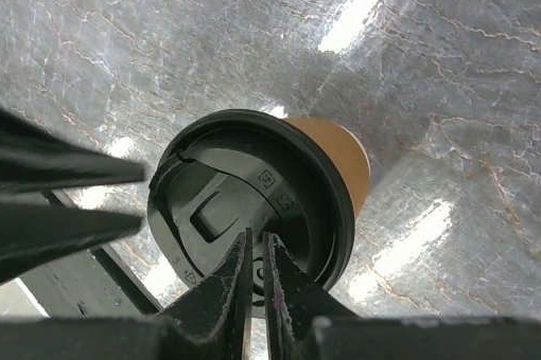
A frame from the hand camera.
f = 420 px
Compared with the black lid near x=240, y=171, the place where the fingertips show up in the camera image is lower.
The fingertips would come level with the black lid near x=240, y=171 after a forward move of 20 millimeters.
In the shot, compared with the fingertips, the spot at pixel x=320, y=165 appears higher.
